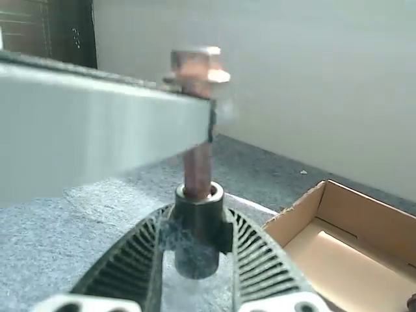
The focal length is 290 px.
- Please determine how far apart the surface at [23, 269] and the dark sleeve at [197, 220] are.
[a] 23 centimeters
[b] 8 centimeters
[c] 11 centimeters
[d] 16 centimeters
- [a] 23 centimeters
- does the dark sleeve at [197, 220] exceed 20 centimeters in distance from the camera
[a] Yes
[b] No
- [b] No
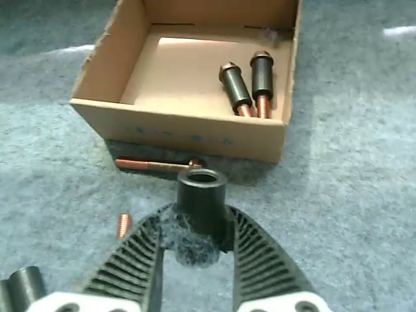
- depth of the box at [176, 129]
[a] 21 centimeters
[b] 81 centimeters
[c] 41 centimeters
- [a] 21 centimeters
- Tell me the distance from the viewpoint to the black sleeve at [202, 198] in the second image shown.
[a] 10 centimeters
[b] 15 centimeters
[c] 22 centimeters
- [a] 10 centimeters
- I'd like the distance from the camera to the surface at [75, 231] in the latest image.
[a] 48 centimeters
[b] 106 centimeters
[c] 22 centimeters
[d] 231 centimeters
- [c] 22 centimeters
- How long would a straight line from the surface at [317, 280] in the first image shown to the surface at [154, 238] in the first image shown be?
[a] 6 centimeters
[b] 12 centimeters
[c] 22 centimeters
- [c] 22 centimeters
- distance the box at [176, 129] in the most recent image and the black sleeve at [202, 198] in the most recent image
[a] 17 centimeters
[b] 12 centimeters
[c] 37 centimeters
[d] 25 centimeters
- [b] 12 centimeters
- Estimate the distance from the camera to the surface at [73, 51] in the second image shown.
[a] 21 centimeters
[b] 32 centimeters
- [b] 32 centimeters
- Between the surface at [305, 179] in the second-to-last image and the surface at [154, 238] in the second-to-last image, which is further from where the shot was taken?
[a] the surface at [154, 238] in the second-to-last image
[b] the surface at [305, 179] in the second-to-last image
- [b] the surface at [305, 179] in the second-to-last image
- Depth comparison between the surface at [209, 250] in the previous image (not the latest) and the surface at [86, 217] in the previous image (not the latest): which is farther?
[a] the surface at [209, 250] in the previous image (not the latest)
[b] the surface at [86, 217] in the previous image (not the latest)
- [b] the surface at [86, 217] in the previous image (not the latest)
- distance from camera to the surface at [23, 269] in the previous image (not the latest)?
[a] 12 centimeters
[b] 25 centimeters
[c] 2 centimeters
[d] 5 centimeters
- [b] 25 centimeters
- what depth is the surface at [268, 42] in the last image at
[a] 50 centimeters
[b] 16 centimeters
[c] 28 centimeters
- [c] 28 centimeters
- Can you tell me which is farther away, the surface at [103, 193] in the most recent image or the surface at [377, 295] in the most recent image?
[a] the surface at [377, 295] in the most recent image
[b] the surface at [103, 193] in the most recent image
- [b] the surface at [103, 193] in the most recent image
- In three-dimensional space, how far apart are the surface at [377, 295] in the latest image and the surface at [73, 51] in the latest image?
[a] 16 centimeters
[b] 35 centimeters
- [b] 35 centimeters
